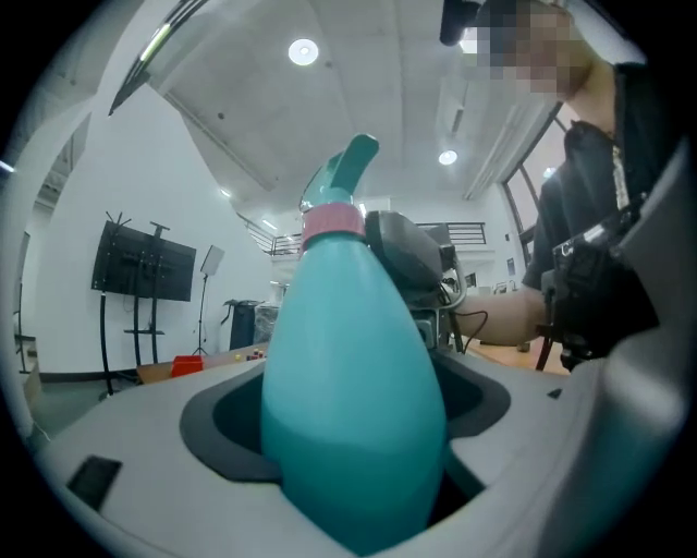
(1) If you measured from the camera, would the spot at (478, 322) or the spot at (358, 156) be closer?
1: the spot at (358, 156)
2: the spot at (478, 322)
Solution: 1
(2) What depth would a depth sensor at the camera report for the pink collar at (333, 223)?
1: 0.073 m
2: 0.041 m
Solution: 1
(3) Estimate the distance that separates the pink collar at (333, 223) and the spot at (406, 341).
1: 0.024 m
2: 0.057 m
3: 0.088 m
4: 0.037 m
Solution: 2
(4) Please report the distance between the lens and the spot at (406, 341).
1: 0.110 m
2: 0.052 m
3: 0.233 m
Solution: 2
(5) How far would I have to move to get from the spot at (358, 156) to the spot at (312, 392) in a straight line?
1: 0.111 m
2: 0.371 m
3: 0.203 m
Solution: 1
